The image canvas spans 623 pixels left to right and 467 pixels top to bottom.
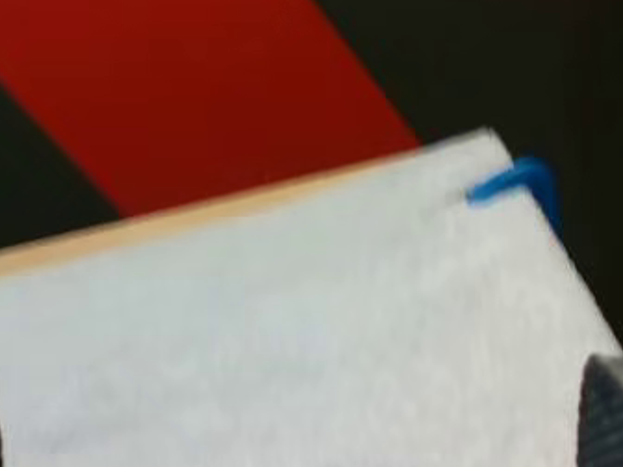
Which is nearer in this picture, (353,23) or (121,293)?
(121,293)

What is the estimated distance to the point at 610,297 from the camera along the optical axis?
3.554ft

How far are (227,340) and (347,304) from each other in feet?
0.229

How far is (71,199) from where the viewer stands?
3.270ft

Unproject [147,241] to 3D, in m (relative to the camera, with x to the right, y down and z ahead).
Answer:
(-0.107, 0.006, 0.734)

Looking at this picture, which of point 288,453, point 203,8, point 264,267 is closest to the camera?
point 288,453

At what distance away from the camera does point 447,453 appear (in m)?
0.524

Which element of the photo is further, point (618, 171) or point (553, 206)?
point (618, 171)

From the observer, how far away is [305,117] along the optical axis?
3.152 feet

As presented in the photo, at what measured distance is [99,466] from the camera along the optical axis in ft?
1.858

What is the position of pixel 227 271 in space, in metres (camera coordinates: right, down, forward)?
(-0.051, 0.023, 0.685)

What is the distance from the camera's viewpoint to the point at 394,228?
2.243 ft

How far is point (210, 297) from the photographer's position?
66.6cm

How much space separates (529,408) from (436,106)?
0.462m

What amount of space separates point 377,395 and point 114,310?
0.190m

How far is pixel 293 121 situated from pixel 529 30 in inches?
8.05

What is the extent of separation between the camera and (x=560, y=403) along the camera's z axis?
53.6cm

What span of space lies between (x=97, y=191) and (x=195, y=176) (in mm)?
89

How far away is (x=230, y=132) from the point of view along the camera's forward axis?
96.6cm

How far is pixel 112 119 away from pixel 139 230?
23.5 centimetres

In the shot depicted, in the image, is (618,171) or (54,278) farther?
(618,171)

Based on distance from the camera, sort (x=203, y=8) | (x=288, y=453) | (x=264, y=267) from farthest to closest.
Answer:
(x=203, y=8), (x=264, y=267), (x=288, y=453)

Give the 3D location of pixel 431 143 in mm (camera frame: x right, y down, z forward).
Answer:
(102, -78, 981)
